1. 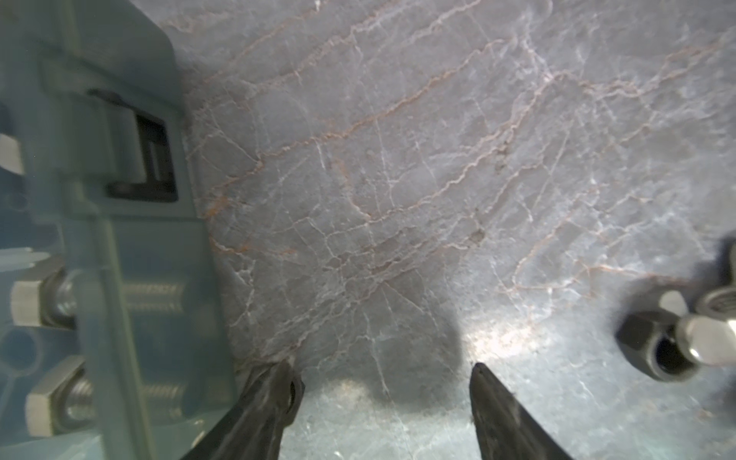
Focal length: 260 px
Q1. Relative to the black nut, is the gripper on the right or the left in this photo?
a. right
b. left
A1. b.

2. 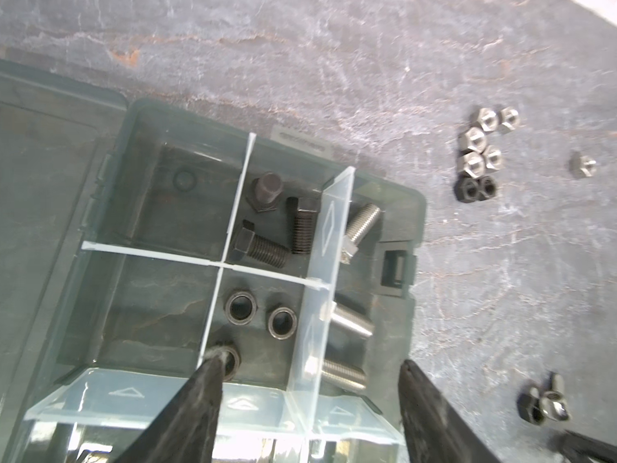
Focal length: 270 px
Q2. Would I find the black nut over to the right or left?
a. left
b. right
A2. b.

